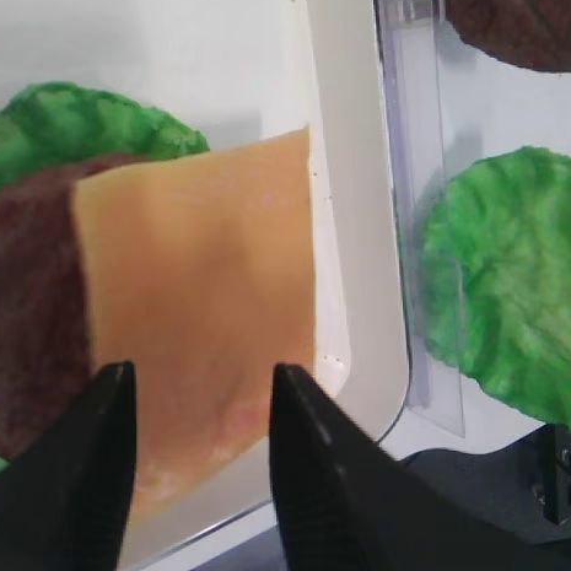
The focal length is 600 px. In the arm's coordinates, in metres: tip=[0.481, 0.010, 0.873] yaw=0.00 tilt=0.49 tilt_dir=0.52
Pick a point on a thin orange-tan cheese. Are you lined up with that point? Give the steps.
Thin orange-tan cheese: pixel (195, 242)
Where the gripper would land: (156, 350)
Offset right in the image: about 0.010 m
Offset up in the image: about 0.026 m
Image right, in the arm's axes = (cos(yaw), sin(yaw)) = (cos(0.00), sin(0.00)) = (1.000, 0.000)
Image up, in the arm's axes = (-sin(yaw), cos(yaw)) = (0.000, 1.000)
Move = offset right * image right + offset up * image up = 0.010 * (1.000, 0.000) + 0.026 * (0.000, 1.000) = (0.010, 0.026) m
Goal = tip + move = (0.481, 0.010) + (0.010, 0.026) = (0.491, 0.036) m
Length of the move = sqrt(0.010^2 + 0.026^2) = 0.028 m
Lined up (within 0.02 m)? 0.028 >= 0.02, so no
